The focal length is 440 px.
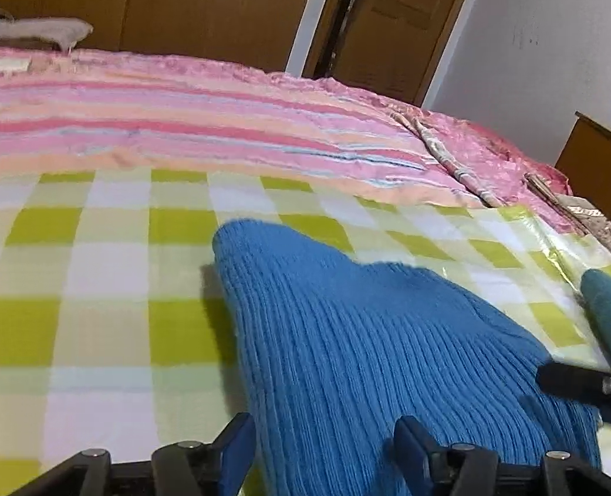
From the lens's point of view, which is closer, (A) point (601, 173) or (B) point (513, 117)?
(A) point (601, 173)

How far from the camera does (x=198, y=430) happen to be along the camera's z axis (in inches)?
7.45

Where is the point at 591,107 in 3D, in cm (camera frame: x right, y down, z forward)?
(137.8, -75.9, 173.8)

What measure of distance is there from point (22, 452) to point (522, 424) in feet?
0.752

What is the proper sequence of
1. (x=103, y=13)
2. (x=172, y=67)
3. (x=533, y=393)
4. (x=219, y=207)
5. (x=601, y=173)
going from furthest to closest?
1. (x=103, y=13)
2. (x=601, y=173)
3. (x=172, y=67)
4. (x=219, y=207)
5. (x=533, y=393)

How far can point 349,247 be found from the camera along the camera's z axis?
1.183 feet

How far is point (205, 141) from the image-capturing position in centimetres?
51.5

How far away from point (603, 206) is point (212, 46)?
1.788m

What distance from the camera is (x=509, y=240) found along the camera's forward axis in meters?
0.508

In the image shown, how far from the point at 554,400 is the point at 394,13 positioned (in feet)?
9.040

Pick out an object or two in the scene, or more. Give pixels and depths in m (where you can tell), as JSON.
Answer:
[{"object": "green-checked cloth", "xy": [44, 337], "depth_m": 0.207}, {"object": "folded blue ribbed knit garment", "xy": [368, 350]}]

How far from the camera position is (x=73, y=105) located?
0.557 metres

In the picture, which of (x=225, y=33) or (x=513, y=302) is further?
(x=225, y=33)

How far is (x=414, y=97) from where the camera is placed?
2.906 meters

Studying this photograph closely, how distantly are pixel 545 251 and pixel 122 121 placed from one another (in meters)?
0.575

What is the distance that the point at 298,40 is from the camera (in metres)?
2.306

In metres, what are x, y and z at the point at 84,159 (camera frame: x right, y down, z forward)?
(-0.229, -0.100, 0.409)

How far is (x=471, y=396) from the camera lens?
181 millimetres
